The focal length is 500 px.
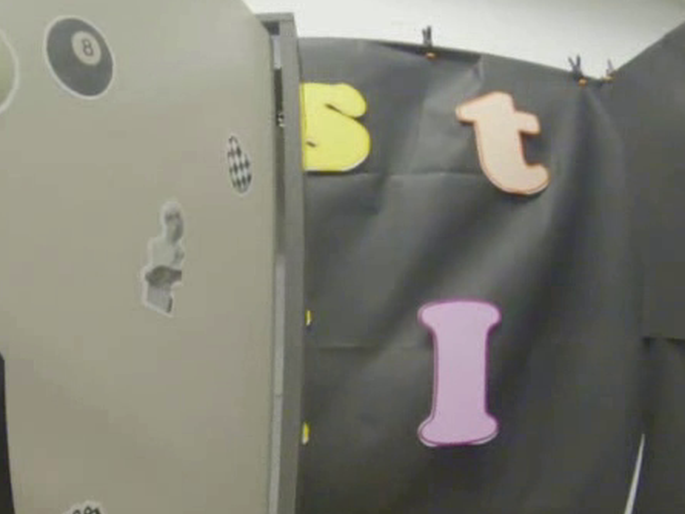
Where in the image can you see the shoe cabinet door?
[20, 282]

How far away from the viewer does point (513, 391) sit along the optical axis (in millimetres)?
941

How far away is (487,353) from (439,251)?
9.56 inches

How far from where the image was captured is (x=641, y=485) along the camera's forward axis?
851 millimetres

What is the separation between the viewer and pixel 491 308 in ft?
3.206

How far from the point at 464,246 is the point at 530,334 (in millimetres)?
236

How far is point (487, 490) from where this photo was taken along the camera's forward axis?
35.21 inches

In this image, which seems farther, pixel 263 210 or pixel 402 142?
pixel 402 142

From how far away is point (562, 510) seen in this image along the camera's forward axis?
883 millimetres

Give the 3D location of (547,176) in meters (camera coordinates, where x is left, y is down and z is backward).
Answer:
(-0.451, -0.228, -1.042)

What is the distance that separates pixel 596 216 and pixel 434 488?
750mm

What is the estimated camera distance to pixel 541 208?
102.5cm

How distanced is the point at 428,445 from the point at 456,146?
703 mm

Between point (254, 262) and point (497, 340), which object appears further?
point (497, 340)

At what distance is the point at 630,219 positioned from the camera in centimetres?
102.5

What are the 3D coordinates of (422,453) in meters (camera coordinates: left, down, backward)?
(-0.171, 0.422, -0.908)

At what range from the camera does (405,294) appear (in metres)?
0.983
